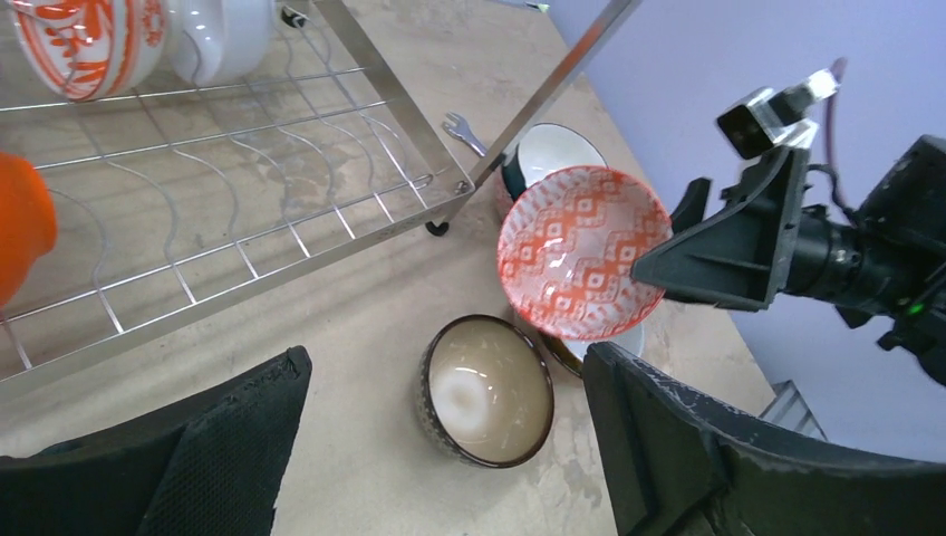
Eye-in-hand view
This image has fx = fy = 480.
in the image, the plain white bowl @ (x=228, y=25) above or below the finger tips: Above.
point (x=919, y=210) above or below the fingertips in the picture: Above.
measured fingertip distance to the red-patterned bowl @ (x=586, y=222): 21.9 cm.
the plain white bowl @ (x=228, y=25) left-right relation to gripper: Left.
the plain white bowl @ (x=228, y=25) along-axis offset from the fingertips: 23.6 cm.
